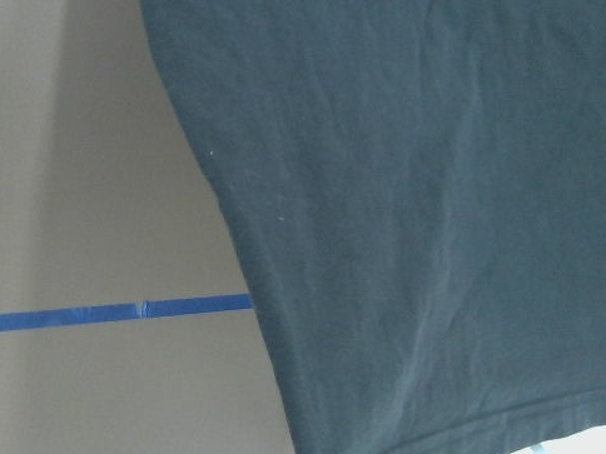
How far apart are the spot at <142, 169> and the spot at <82, 44> in real space, point to point?
Around 3.0 inches.
So is the spot at <20, 150> further from the camera than 28 inches, would you say? True or false?
false
From the camera, how far is the spot at <157, 313>?
13.6 inches, roughly.
Is it the spot at <582, 125> or the spot at <142, 169> that's farther from the camera?
The spot at <582, 125> is more distant.
Tell me how far into the scene the spot at <1, 304> sits, measured from the camera.
Depth: 12.4 inches.
What's the camera's distance to the spot at <82, 44>?
It's about 12.4 inches away.
